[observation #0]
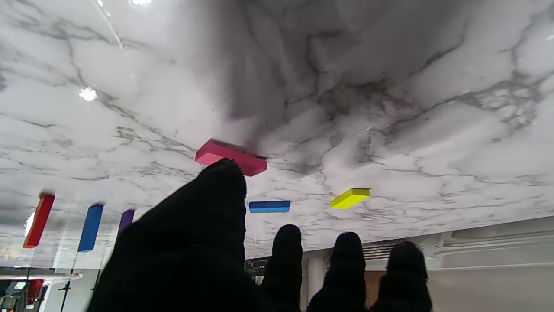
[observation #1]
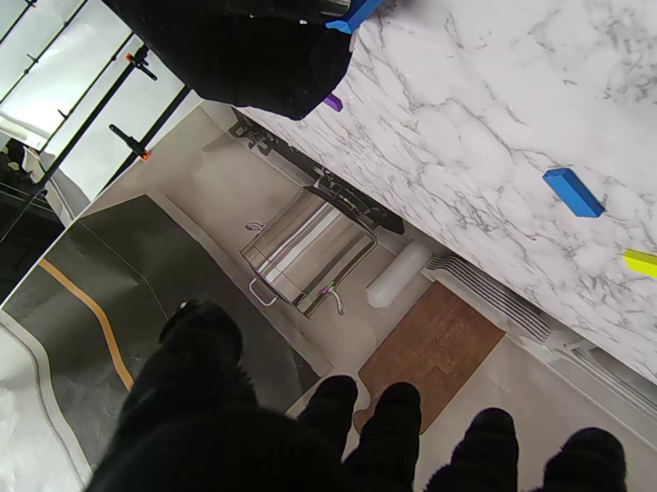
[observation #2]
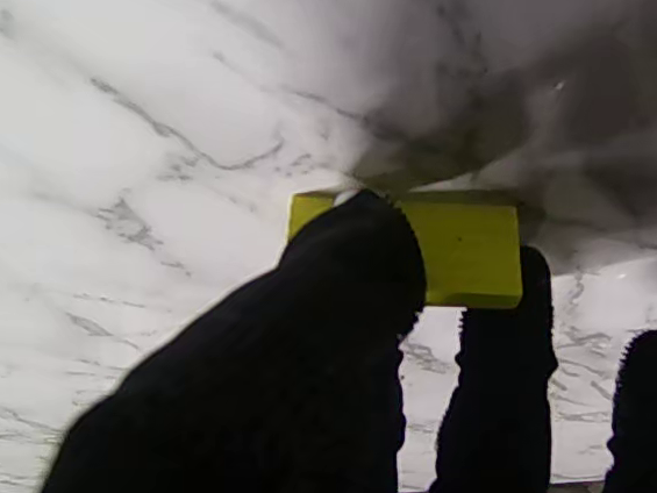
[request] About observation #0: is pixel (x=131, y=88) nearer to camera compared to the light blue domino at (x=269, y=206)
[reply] yep
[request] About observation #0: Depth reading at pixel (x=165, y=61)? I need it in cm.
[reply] about 9.0 cm
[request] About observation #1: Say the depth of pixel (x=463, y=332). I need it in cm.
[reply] about 66.2 cm
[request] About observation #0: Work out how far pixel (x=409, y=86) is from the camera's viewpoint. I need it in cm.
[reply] about 10.8 cm
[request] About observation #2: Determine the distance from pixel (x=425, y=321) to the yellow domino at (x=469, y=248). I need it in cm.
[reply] about 6.0 cm
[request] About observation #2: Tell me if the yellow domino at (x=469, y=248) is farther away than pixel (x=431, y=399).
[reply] nope
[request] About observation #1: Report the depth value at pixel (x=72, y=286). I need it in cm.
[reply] about 106.4 cm
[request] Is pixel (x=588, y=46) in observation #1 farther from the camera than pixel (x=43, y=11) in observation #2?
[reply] yep
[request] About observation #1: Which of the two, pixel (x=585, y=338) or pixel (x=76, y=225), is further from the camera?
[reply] pixel (x=76, y=225)
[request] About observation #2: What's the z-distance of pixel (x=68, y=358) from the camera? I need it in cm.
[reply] about 22.1 cm
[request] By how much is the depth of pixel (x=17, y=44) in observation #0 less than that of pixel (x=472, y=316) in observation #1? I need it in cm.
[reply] 58.4 cm
